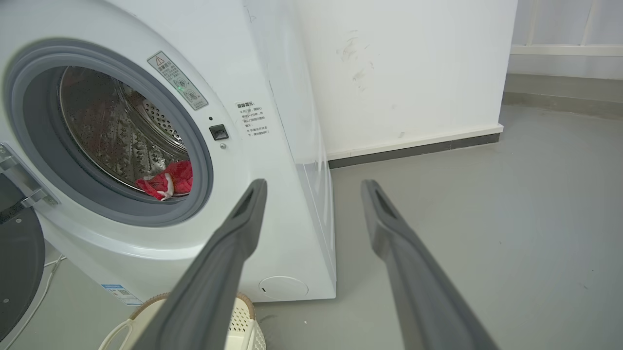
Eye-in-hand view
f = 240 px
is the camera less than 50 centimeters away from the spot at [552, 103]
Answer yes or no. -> no
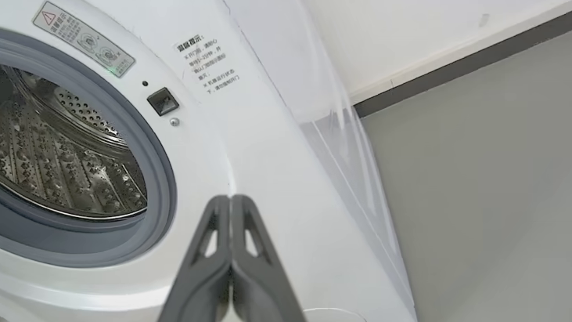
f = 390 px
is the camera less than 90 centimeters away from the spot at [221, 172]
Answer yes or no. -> yes
